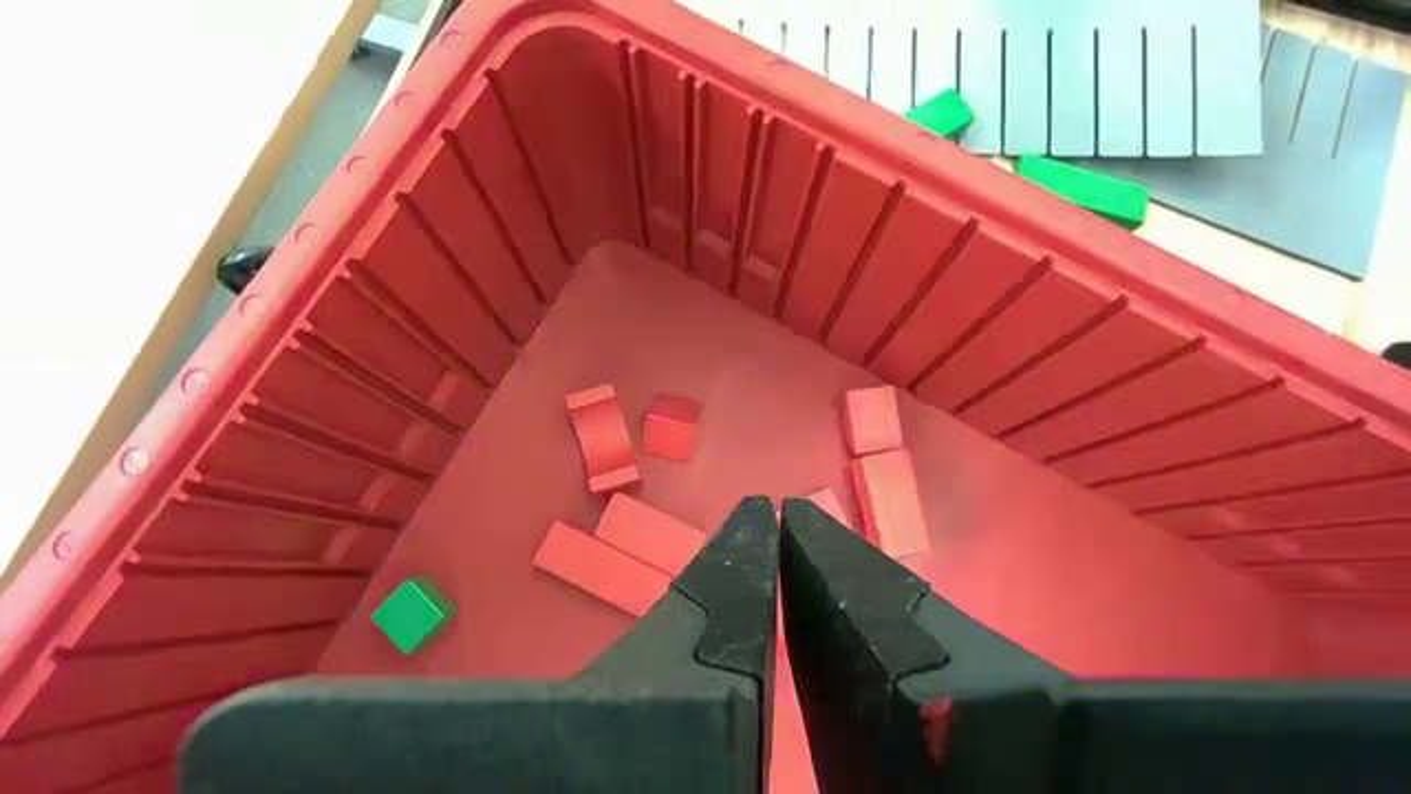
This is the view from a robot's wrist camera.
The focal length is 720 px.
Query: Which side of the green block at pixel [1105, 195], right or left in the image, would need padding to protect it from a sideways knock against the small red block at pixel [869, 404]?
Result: left
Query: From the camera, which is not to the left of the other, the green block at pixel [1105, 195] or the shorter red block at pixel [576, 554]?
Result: the green block
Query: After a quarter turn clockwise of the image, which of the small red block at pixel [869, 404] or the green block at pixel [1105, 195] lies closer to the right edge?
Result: the green block
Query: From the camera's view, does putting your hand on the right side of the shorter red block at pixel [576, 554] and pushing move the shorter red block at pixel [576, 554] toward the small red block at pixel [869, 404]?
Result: no
